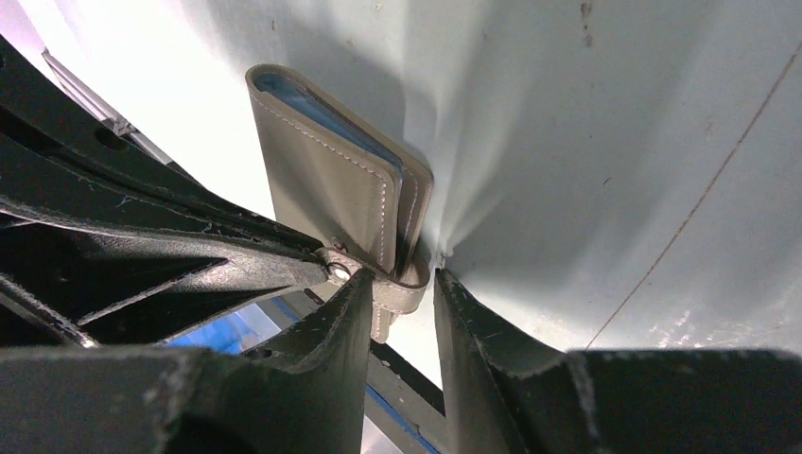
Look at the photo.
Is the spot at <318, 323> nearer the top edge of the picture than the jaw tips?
no
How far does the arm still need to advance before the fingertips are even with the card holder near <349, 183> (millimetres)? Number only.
9
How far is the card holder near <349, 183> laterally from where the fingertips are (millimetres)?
16 left
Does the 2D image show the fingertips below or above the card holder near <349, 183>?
below
